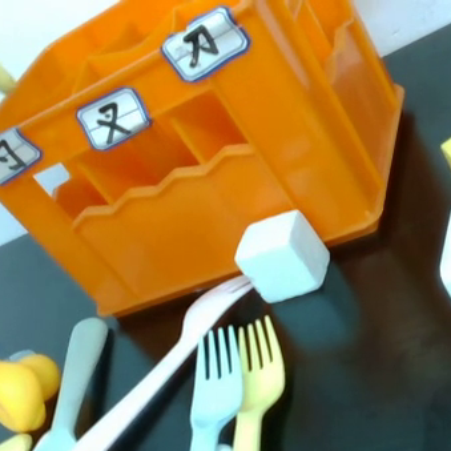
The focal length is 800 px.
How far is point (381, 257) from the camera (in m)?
0.41
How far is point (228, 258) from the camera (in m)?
0.46
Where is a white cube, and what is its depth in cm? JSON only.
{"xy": [282, 256], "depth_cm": 40.9}
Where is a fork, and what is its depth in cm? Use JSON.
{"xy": [218, 389], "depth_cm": 38.2}
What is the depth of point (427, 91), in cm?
50.4
